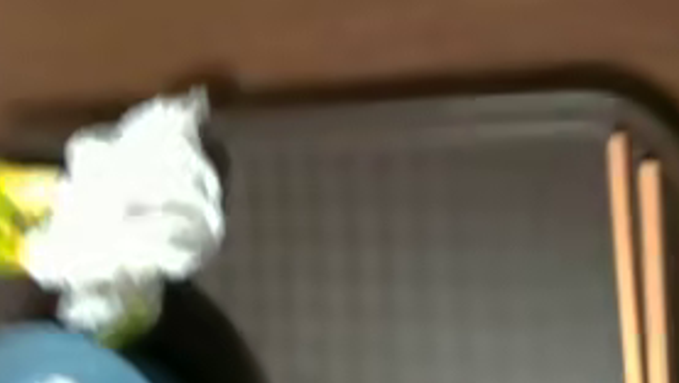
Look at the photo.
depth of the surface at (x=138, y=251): 400 millimeters.
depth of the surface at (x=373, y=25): 373 millimeters.
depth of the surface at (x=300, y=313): 393 millimeters.
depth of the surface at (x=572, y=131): 335 millimeters.
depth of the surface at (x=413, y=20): 365 millimeters.
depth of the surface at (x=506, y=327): 351 millimeters.
